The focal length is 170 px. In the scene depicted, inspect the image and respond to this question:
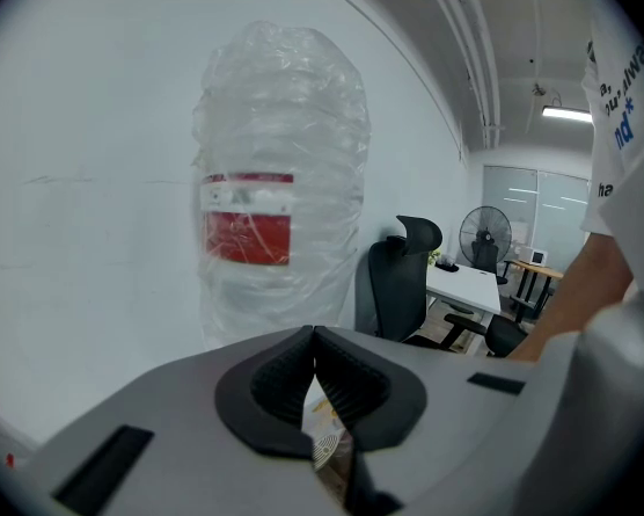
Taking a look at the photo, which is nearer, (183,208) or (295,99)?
(295,99)

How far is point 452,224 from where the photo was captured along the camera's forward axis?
68.02 inches

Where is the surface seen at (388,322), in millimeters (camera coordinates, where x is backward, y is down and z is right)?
(-697, 273, 279)

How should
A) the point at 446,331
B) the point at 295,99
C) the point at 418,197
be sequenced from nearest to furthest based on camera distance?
the point at 295,99
the point at 418,197
the point at 446,331

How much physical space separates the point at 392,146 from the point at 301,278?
0.76m

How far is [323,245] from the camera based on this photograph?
0.617ft

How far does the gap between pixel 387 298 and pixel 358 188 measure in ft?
1.94

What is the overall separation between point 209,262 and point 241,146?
0.453 feet

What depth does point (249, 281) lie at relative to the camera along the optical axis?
0.18 meters

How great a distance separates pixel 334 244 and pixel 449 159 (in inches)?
76.50

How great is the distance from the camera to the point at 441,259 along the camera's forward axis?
126.5 centimetres

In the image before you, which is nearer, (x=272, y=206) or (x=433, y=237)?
(x=272, y=206)

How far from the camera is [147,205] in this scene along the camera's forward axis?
221 millimetres

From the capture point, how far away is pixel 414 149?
798 millimetres

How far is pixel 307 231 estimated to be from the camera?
176 mm

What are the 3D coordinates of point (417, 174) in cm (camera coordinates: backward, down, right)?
(-87.3, -46.7, 55.7)

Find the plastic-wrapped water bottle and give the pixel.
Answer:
(280, 227)

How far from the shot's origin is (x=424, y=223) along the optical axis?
0.72 m
